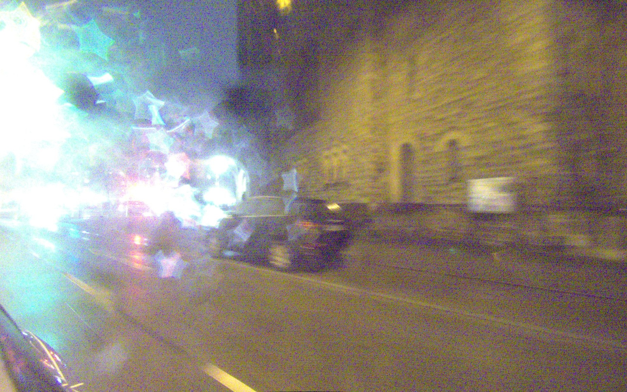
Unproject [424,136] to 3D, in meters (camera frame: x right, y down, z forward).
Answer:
(4.39, -2.14, 12.31)

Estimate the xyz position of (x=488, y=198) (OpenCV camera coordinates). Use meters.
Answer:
(5.22, 0.09, 9.44)

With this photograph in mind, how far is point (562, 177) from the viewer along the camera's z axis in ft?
27.8

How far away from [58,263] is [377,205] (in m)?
11.0

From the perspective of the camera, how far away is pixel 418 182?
12.6m

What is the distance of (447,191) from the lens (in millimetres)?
11241

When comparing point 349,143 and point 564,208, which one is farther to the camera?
point 349,143

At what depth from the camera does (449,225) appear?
36.5 ft

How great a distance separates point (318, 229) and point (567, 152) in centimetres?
709

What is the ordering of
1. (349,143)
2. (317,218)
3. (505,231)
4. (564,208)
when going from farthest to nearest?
(349,143), (505,231), (564,208), (317,218)

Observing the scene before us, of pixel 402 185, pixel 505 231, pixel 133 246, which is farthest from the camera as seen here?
pixel 402 185

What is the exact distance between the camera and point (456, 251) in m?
8.38

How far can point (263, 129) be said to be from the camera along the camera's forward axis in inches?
1133

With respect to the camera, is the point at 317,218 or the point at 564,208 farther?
the point at 564,208

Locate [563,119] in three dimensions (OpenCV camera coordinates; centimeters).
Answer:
(676, -194, 863)

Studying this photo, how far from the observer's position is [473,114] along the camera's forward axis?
408 inches

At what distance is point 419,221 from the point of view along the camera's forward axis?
1211 cm

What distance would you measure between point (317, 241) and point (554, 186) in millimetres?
6377

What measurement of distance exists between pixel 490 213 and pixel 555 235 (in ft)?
5.99

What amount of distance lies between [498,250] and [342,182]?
854 cm

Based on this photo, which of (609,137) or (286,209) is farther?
(609,137)

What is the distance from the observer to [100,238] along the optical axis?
1423 cm

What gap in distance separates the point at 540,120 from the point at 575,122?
1143 millimetres
